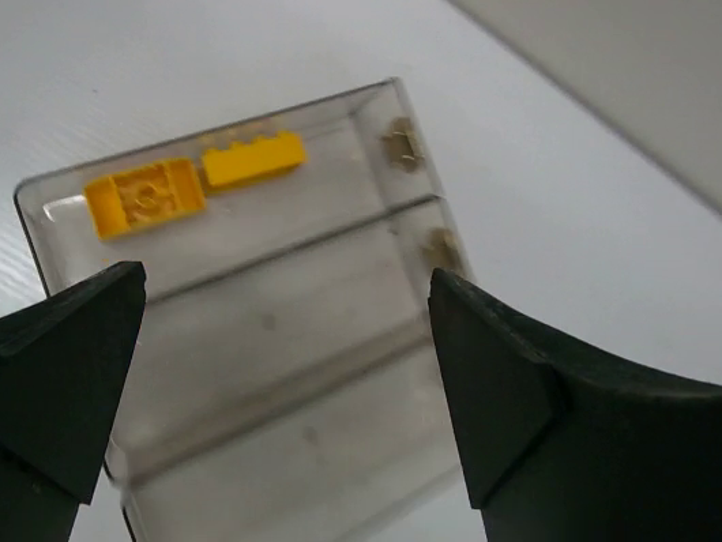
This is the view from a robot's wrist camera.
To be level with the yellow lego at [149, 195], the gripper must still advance 11.3 cm.
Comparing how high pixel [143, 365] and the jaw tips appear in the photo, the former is lower.
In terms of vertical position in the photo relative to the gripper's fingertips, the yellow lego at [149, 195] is further up.
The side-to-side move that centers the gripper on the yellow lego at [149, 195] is 8.0 cm left.
